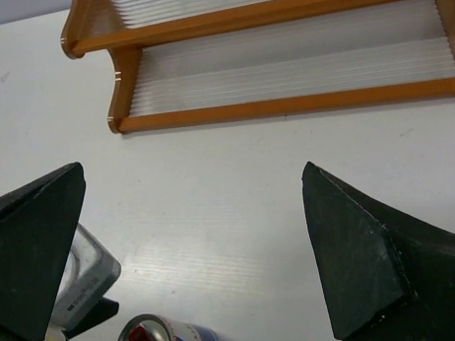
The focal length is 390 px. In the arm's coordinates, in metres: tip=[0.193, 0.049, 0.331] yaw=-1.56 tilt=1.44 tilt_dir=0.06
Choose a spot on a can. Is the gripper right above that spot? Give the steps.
Can: pixel (152, 339)
Spot straight below the gripper: (308, 294)
Gap right in the image ≈ -0.114 m
Gap up in the image ≈ -0.047 m
Image right, in the arm's axes = (cos(yaw), sin(yaw)) = (cos(-1.56), sin(-1.56)) = (0.011, -1.000)
Image up, in the arm's axes = (-sin(yaw), cos(yaw)) = (1.000, 0.011)
Move = gap right × image right + gap up × image up = -0.114 × (0.011, -1.000) + (-0.047) × (1.000, 0.011) = (-0.048, 0.113) m
New position = tip + move = (0.193, 0.049) + (-0.048, 0.113) = (0.145, 0.162) m
Length of the move = √((-0.048)² + 0.113²) = 0.123 m
Lined up (within 0.02 m)? 0.123 ≥ 0.02, so no
